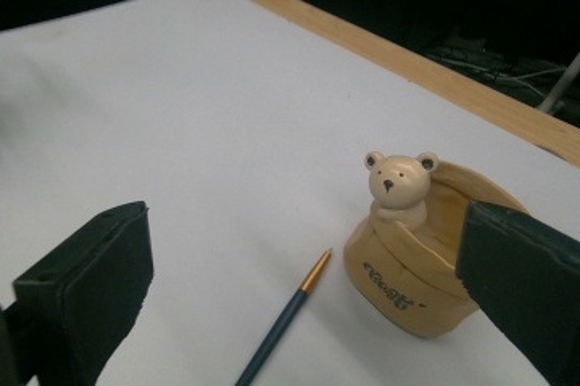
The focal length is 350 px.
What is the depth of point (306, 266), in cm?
24.2
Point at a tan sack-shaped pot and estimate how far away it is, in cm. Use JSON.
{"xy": [398, 258], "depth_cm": 17.7}
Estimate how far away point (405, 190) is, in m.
0.16
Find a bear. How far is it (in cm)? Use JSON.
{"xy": [398, 172], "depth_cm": 16.0}
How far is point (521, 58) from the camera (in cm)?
176.0
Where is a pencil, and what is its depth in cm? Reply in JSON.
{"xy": [294, 304], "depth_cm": 21.7}
